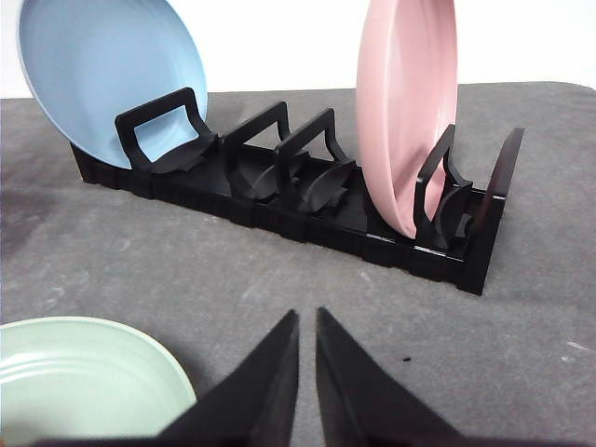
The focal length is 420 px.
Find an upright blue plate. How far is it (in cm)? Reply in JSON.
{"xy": [103, 78], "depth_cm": 41.9}
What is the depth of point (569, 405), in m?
0.224
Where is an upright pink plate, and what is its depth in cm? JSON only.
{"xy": [404, 103], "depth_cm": 34.1}
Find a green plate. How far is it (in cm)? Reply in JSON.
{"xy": [84, 377], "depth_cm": 23.7}
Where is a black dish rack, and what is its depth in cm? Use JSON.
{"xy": [307, 196], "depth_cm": 35.4}
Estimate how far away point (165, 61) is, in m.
0.472
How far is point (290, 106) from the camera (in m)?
0.629
